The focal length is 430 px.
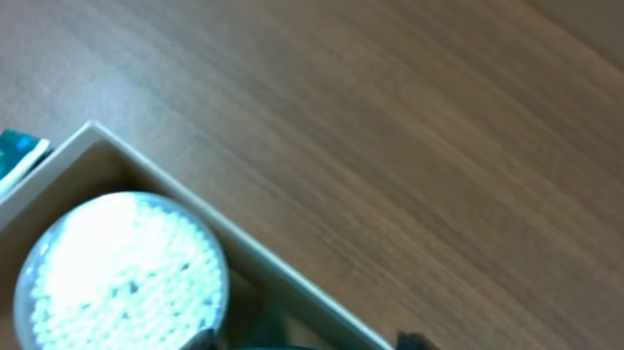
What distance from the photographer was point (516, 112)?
331 mm

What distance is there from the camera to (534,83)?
13.54 inches

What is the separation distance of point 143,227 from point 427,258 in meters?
0.18

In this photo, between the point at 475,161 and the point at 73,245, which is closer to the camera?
the point at 73,245

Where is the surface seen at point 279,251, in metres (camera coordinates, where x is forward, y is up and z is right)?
(0.268, -0.048, -0.020)

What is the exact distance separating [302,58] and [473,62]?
138 mm

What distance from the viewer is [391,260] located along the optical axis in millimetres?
275

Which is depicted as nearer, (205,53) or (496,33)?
(205,53)

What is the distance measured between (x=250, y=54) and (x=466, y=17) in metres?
0.18

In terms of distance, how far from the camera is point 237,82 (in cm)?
30.8

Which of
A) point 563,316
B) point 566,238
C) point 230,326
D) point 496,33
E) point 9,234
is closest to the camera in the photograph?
point 9,234

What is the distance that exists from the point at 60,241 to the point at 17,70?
17.8cm

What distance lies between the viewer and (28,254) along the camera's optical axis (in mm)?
175

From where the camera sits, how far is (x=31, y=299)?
16.6 cm

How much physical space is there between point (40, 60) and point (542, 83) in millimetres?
374

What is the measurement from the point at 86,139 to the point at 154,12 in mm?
184

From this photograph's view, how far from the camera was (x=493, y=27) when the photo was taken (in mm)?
360

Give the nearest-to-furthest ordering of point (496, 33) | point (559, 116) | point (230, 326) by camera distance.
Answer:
1. point (230, 326)
2. point (559, 116)
3. point (496, 33)

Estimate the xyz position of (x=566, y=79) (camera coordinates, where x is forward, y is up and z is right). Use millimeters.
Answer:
(350, 78, 209)

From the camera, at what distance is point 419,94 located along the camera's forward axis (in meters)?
0.33

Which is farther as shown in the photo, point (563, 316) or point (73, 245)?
point (563, 316)

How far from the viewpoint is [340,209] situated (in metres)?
0.28

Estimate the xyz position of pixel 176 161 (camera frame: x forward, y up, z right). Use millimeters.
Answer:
(280, 8, -88)
